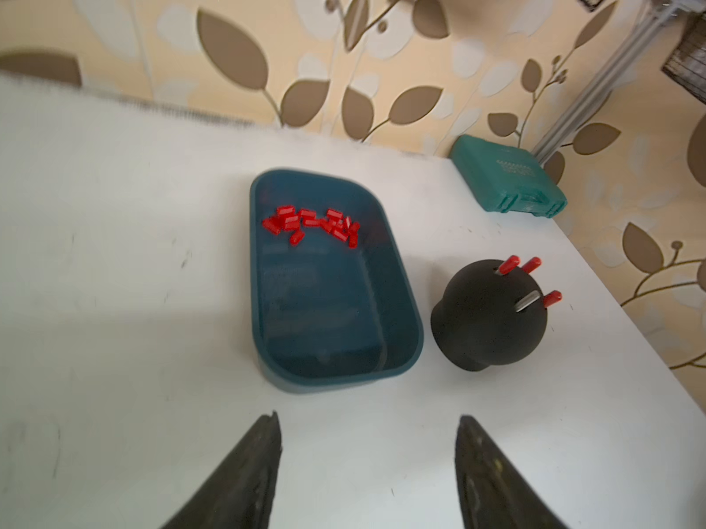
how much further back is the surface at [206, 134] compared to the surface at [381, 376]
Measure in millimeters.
Around 188 mm deeper.
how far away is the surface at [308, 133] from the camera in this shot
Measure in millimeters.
550 mm.
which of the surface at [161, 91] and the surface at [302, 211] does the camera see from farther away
It would be the surface at [161, 91].
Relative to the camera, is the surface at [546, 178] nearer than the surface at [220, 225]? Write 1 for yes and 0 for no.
0
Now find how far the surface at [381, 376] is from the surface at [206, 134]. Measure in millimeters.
That's roughly 414 mm.
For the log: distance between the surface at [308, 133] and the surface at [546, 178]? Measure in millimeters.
About 562 mm.
